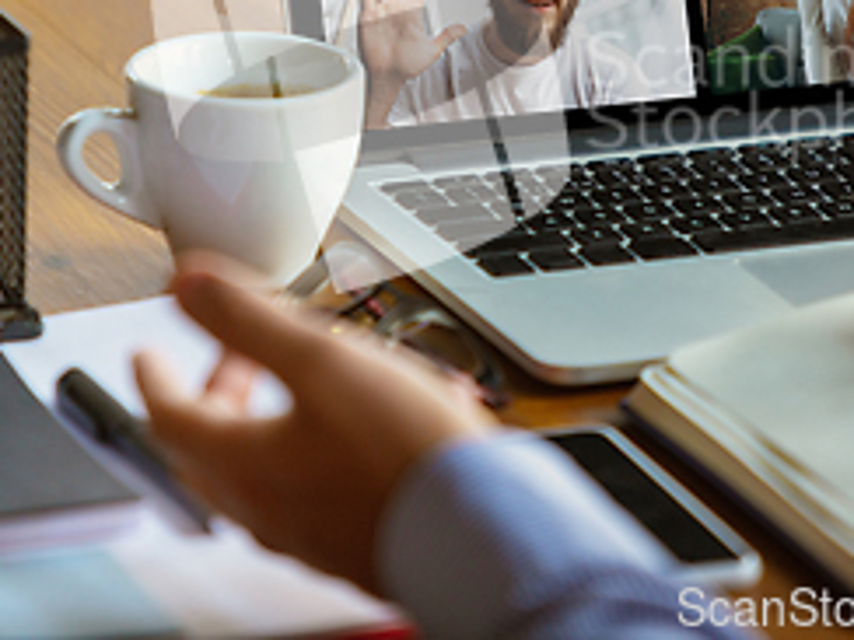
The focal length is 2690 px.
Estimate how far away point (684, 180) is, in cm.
105.8
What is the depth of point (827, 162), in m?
1.072
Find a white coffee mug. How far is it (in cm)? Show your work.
Pixel: (232, 145)
Edges: (61, 152), (358, 138)
Span in the image = √((358 − 61)² + (152 − 138)²) = 297 px
True span ≈ 10.6 cm
Depth = focal length × true span ÷ span in the image = 2690 × 10.6 ÷ 297 = 96.0 cm
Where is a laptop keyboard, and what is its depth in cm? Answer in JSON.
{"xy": [740, 197], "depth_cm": 104.2}
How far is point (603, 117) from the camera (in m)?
1.096
